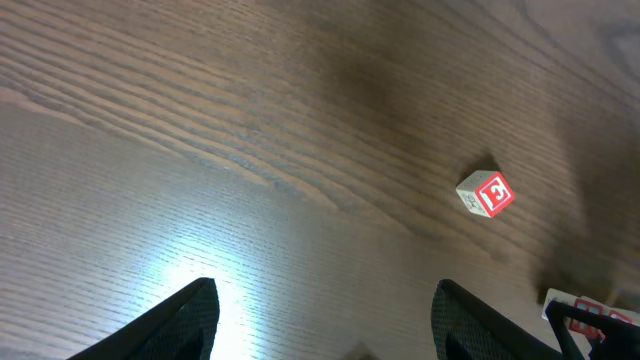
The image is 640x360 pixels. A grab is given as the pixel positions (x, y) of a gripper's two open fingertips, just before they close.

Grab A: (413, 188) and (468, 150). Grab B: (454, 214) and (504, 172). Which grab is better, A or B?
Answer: B

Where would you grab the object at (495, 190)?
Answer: [[470, 227], [488, 157]]

